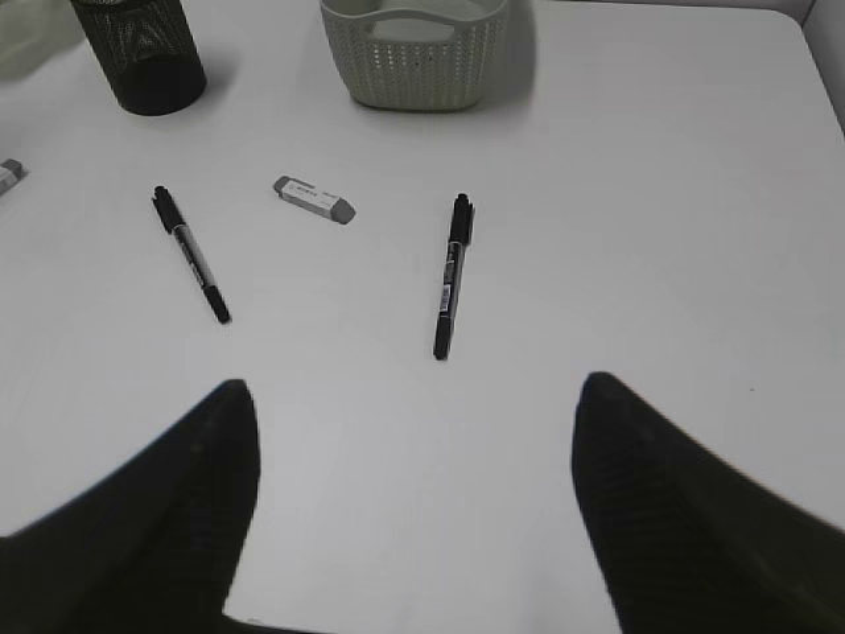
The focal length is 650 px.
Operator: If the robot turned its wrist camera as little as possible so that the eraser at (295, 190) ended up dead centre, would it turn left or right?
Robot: Left.
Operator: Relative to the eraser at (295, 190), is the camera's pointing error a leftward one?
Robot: No.
